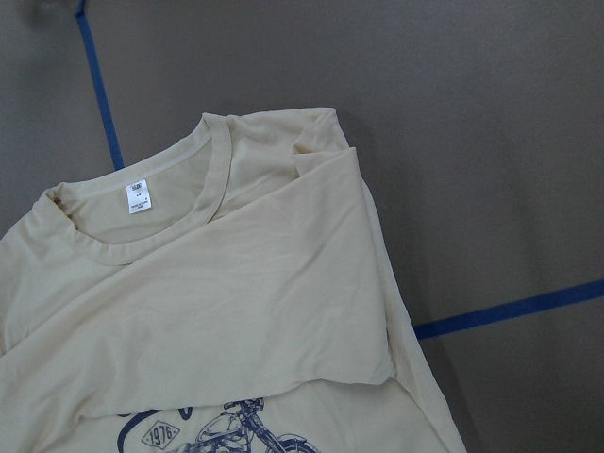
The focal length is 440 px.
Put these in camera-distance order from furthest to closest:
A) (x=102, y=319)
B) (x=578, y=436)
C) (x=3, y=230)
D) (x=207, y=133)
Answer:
(x=3, y=230), (x=102, y=319), (x=207, y=133), (x=578, y=436)

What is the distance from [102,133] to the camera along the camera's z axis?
0.385 m

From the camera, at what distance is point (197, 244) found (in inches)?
13.64

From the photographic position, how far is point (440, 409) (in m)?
0.281

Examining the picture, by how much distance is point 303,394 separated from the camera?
31.8cm

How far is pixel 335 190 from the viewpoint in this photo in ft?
0.966

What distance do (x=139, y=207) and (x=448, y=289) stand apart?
0.255 meters

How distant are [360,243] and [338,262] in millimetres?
22

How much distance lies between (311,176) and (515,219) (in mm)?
136

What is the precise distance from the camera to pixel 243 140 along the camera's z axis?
1.105 ft

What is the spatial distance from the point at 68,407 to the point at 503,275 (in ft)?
1.217

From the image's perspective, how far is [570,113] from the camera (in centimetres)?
27.3

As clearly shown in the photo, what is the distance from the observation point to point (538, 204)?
0.277m

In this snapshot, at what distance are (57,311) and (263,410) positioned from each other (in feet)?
0.700

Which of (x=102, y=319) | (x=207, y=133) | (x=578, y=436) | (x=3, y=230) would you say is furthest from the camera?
(x=3, y=230)

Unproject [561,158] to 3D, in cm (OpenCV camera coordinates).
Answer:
(16.2, -4.2, 27.3)

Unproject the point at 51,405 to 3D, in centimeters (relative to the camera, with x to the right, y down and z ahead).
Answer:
(-22.4, 16.0, 38.7)

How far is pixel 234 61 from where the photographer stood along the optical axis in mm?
347

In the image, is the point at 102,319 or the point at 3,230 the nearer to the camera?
the point at 102,319

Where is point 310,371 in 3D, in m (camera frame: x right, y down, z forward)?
(0.005, 0.104, 0.310)

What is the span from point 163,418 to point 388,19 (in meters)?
0.352

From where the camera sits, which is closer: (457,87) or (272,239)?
(457,87)

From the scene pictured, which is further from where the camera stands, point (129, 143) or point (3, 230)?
point (3, 230)
